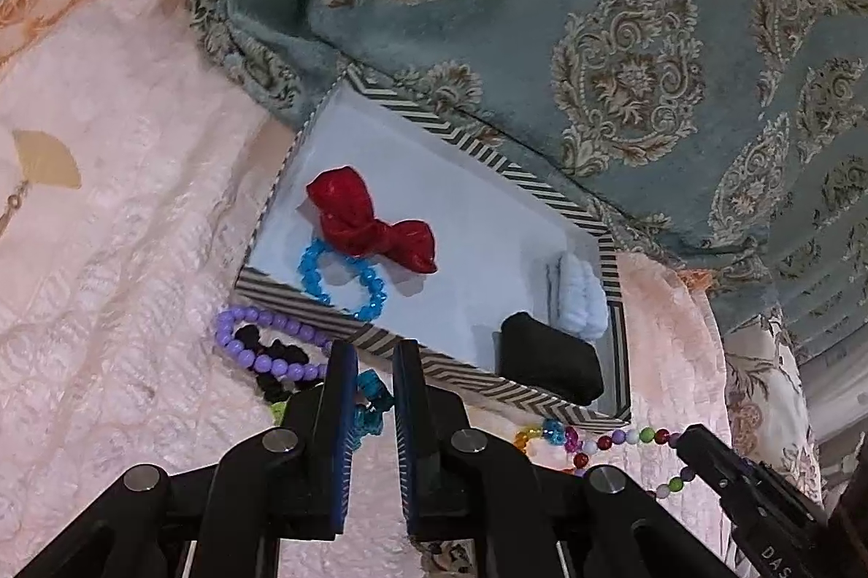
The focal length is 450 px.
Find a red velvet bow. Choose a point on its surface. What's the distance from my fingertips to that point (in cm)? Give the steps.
Where the fingertips would meet: at (376, 354), depth ≈ 13.1 cm
Red velvet bow: at (350, 224), depth ≈ 30.2 cm
Ahead = object depth - fingertip depth = 30.2 - 13.1 = 17.1 cm
Right of the fingertips ≈ -1.8 cm
Down from the fingertips ≈ -4.4 cm
Total distance = √(ahead² + right² + down²) = √(17.1² + (-1.8)² + (-4.4)²) = 17.7 cm
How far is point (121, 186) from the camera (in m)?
0.264
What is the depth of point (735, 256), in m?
0.574
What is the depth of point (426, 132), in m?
0.410
